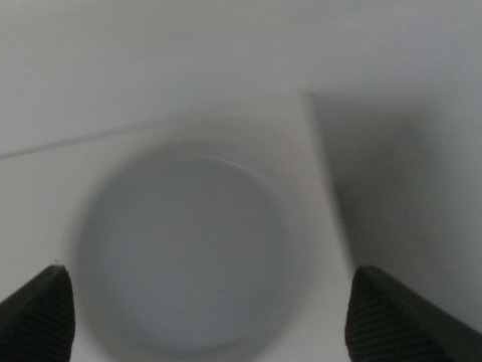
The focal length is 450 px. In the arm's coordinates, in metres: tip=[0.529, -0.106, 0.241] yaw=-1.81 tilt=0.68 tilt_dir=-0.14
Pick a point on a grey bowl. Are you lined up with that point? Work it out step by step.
Grey bowl: pixel (182, 252)
Spot straight below the gripper: (218, 325)
Gap right in the picture ≈ -0.027 m
Gap up in the picture ≈ 0.057 m
Picture right, in the arm's axes = (cos(yaw), sin(yaw)) = (cos(-1.81), sin(-1.81)) = (-0.237, -0.972)
Picture up, in the arm's axes = (-sin(yaw), cos(yaw)) = (0.972, -0.237)
Move = gap right × picture right + gap up × picture up = -0.027 × (-0.237, -0.972) + 0.057 × (0.972, -0.237) = (0.062, 0.013) m
Target = tip + move = (0.529, -0.106) + (0.062, 0.013) = (0.591, -0.093) m
Distance to move = √(0.062² + 0.013²) = 0.063 m
Lined up (within 0.02 m)? 0.063 ≥ 0.02, so no
